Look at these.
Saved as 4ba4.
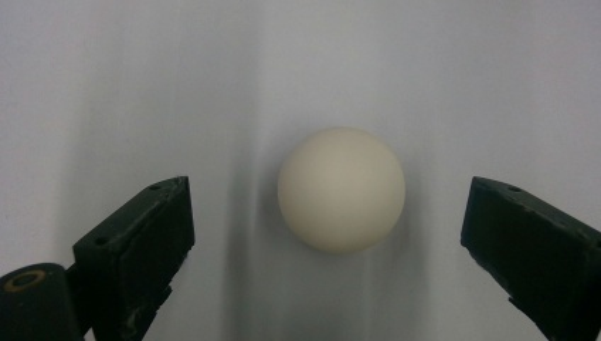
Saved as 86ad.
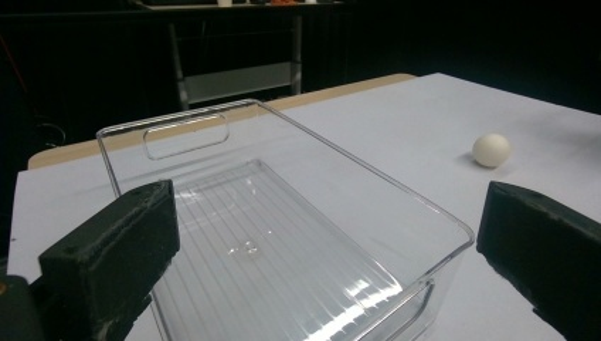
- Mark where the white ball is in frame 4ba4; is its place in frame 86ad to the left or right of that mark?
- right
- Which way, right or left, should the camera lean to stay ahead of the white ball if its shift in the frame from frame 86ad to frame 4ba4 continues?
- left
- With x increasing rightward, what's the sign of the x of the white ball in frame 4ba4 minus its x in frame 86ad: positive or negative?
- negative
